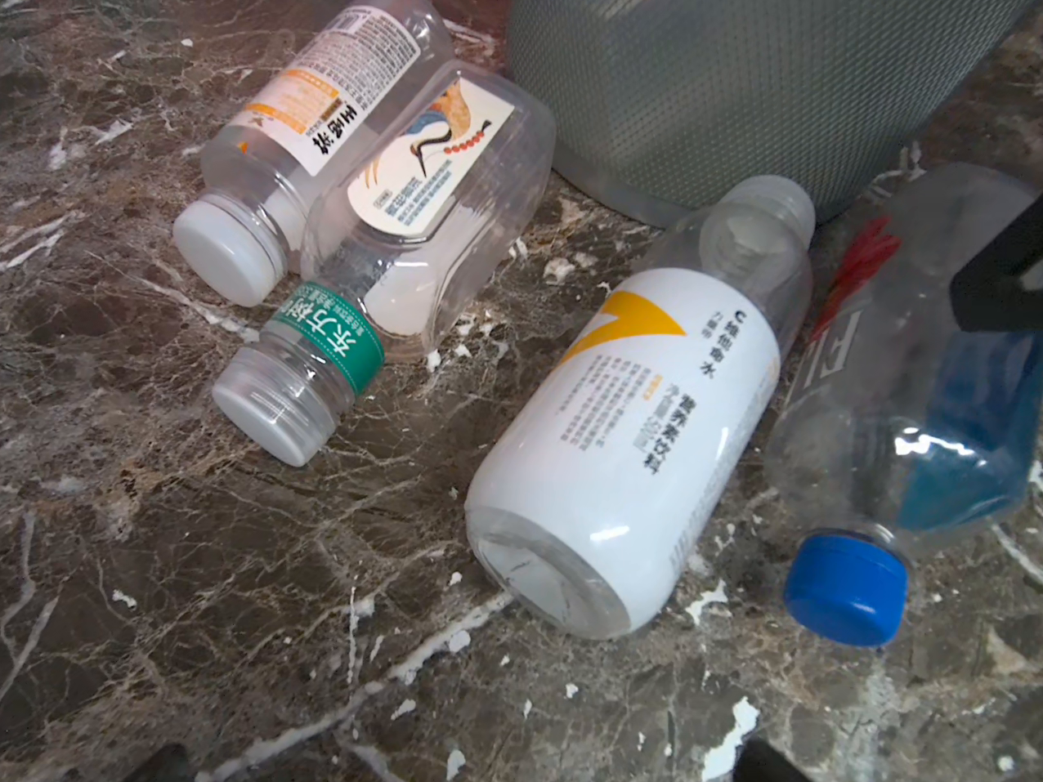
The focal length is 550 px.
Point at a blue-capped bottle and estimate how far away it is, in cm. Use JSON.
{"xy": [912, 410], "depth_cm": 17.2}
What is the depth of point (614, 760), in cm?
18.3
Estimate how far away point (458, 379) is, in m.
0.236
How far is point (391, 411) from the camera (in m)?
0.228
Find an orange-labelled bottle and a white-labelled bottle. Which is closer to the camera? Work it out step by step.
Orange-labelled bottle: at (301, 128), depth: about 20.9 cm
White-labelled bottle: at (632, 435), depth: about 15.1 cm
Comparison: 15.1 < 20.9
Closer: white-labelled bottle
